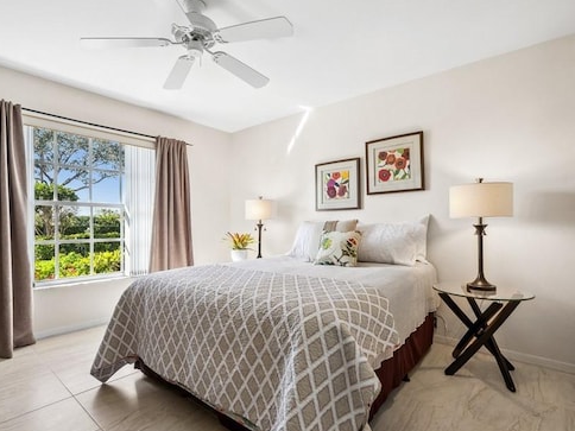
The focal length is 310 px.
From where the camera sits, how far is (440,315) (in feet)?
9.13

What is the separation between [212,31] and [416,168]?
2078 mm

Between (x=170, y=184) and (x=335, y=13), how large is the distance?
2.59 m

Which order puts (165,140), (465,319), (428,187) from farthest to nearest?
(165,140) → (428,187) → (465,319)

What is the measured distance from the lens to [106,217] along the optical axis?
336 cm

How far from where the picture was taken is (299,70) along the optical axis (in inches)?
111

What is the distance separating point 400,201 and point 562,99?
4.36ft

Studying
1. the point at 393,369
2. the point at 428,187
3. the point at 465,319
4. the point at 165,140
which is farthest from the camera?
the point at 165,140

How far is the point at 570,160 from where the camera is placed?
232cm

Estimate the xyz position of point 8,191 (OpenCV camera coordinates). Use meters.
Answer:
(-2.39, -0.20, 2.50)

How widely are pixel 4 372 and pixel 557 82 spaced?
4.58 meters

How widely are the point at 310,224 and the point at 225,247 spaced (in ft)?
5.85

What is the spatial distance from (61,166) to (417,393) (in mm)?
3707

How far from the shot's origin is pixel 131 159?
3.52 m

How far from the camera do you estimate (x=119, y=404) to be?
1.73 meters

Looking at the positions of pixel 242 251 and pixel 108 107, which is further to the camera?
pixel 242 251

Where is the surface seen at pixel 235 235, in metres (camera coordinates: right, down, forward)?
(-0.72, 0.29, 4.16)

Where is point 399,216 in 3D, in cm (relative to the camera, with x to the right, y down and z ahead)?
(109, 2, 307)

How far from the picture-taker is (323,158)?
3638 millimetres

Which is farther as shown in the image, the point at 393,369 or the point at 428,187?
the point at 428,187

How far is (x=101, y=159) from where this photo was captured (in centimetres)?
334

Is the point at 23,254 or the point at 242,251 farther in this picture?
the point at 242,251

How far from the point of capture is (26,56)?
96.3 inches
